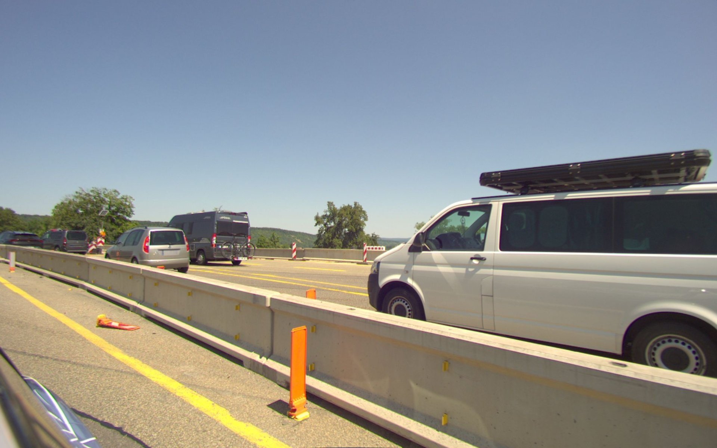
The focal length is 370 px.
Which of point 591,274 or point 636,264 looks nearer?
point 636,264

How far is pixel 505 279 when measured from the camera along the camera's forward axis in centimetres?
425

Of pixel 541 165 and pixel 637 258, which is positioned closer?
pixel 637 258

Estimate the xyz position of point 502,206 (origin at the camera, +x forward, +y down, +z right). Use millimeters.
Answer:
(4571, -197, 1835)

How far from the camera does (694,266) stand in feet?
10.7

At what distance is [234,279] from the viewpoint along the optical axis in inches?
461

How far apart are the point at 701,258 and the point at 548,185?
5.58 ft

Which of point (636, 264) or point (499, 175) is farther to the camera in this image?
point (499, 175)

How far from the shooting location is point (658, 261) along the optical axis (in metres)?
3.42

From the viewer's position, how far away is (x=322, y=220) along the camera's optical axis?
238 feet

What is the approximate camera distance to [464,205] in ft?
16.2

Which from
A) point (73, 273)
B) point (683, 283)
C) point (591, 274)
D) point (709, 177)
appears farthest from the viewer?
point (73, 273)

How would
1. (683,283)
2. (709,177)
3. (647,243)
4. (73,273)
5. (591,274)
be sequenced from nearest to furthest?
(683,283), (647,243), (591,274), (709,177), (73,273)

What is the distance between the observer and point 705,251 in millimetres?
3233

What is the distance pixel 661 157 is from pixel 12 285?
14242mm

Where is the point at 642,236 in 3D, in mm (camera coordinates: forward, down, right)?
(3535, 127, 2747)

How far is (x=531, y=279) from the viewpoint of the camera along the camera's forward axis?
410 cm

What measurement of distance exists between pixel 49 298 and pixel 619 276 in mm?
10345

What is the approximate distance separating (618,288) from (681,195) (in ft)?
3.26

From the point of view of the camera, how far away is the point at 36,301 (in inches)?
307

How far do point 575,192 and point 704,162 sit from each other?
1046 mm

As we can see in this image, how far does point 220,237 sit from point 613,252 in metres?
15.1

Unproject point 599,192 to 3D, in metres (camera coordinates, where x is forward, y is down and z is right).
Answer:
(3.88, -0.30, 2.57)
